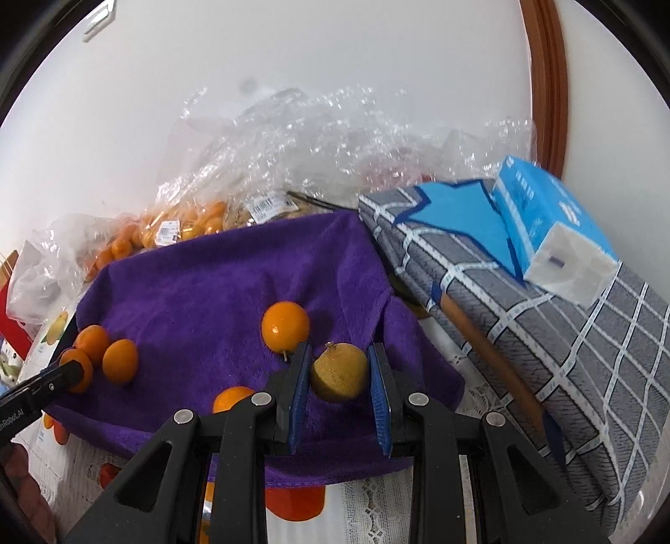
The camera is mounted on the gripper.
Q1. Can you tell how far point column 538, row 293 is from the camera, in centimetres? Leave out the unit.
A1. 14.6

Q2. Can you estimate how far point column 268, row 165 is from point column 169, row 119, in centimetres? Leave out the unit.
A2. 21.3

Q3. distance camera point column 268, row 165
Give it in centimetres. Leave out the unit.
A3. 31.2

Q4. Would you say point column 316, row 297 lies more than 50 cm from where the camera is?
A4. no

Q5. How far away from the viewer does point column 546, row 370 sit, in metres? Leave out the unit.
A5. 0.089

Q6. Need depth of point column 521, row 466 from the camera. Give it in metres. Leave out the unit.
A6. 0.045

